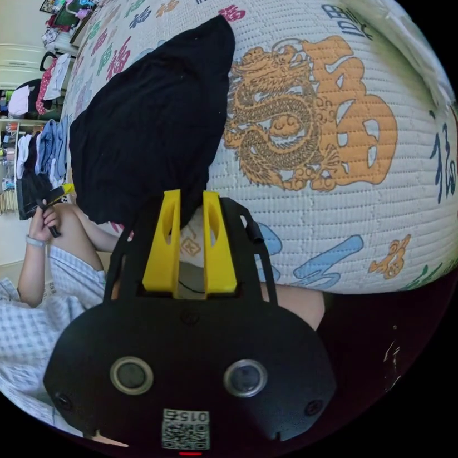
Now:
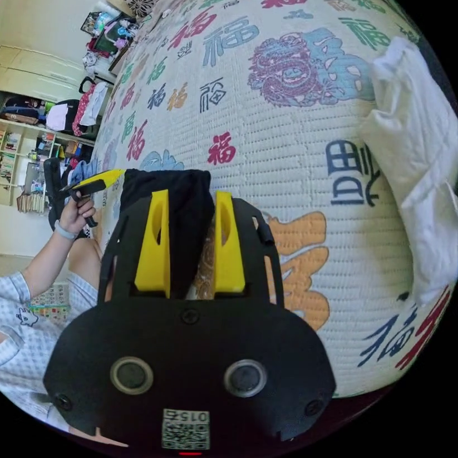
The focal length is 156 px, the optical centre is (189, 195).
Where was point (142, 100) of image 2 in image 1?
[121, 29]
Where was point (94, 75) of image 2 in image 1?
[55, 51]
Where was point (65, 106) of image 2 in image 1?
[26, 88]
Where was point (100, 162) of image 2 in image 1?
[71, 115]
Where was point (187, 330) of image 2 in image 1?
on the gripper
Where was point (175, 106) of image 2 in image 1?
[165, 11]
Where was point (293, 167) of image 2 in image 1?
[302, 13]
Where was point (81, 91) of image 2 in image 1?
[42, 69]
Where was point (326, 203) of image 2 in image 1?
[340, 32]
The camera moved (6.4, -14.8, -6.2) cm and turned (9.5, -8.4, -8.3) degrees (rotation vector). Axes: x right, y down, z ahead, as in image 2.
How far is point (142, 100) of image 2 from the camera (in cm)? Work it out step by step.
Match in image 1: (121, 29)
Lens distortion: too large to triangulate
Depth by eye ≈ 42.4 cm
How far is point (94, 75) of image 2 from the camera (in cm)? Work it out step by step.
Match in image 1: (55, 51)
Lens distortion: too large to triangulate
Depth by eye ≈ 143.6 cm
